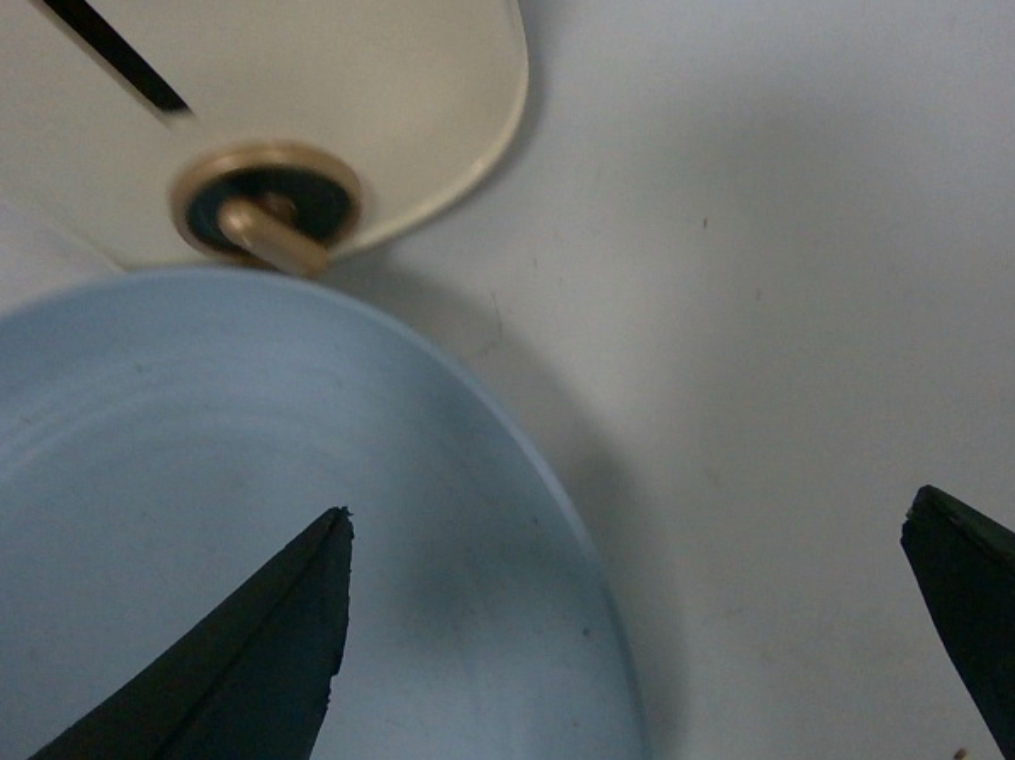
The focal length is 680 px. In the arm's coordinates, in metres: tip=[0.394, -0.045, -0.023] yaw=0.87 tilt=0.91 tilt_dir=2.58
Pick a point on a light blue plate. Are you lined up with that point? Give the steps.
Light blue plate: pixel (206, 487)
Where the gripper would land if lowered vertically: (624, 554)
Offset right in the image ≈ -0.104 m
Offset up in the image ≈ 0.015 m
Image right, in the arm's axes = (cos(yaw), sin(yaw)) = (cos(0.87), sin(0.87)) = (0.645, 0.764)
Image up, in the arm's axes = (-sin(yaw), cos(yaw)) = (-0.764, 0.645)
Move = offset right × image right + offset up × image up = -0.104 × (0.645, 0.764) + 0.015 × (-0.764, 0.645) = (-0.079, -0.070) m
Goal = tip + move = (0.394, -0.045) + (-0.079, -0.070) = (0.315, -0.115) m
Distance to move = √((-0.079)² + (-0.070)²) = 0.106 m
Lined up (within 0.02 m)? 0.106 ≥ 0.02, so no
